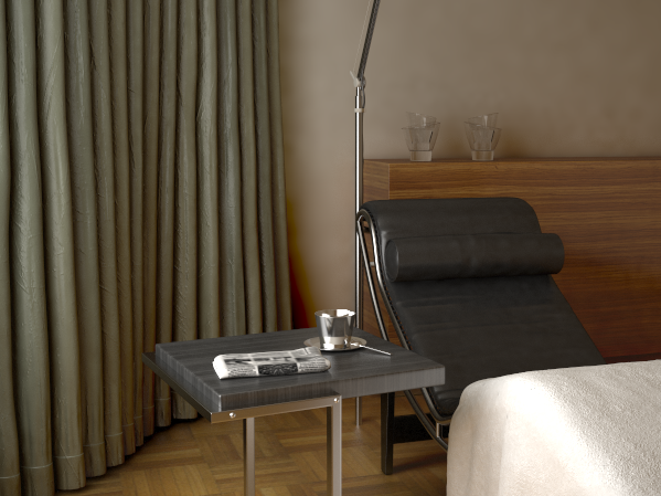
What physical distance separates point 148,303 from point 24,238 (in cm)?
64

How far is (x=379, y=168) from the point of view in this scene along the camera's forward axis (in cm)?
374

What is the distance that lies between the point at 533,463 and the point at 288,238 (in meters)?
2.18

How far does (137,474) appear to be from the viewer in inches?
117

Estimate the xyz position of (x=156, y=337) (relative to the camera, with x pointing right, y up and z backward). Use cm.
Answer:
(-58, -30, -334)

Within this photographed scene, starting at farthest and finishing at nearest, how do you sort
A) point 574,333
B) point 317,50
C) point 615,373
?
1. point 317,50
2. point 574,333
3. point 615,373

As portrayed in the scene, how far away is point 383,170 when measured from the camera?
3690mm

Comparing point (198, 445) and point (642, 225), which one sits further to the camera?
point (642, 225)

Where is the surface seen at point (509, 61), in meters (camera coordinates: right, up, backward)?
(0.78, 0.81, -4.18)

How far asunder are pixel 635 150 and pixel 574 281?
87 centimetres

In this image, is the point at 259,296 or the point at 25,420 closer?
the point at 25,420

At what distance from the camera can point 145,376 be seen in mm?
3254

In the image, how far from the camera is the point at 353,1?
3.97m

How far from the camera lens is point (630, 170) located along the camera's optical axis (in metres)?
3.91

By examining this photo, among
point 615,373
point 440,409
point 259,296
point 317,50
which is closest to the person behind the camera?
point 615,373

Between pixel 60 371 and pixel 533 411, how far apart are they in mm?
1407

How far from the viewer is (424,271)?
2.90m

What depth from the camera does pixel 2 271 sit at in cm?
261

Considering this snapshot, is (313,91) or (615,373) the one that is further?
(313,91)

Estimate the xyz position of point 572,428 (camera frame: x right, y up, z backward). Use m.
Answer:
(0.47, -0.35, -1.89)

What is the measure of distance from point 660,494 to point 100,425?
68.3 inches

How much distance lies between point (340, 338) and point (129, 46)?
1266 mm

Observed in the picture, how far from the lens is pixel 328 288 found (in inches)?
161
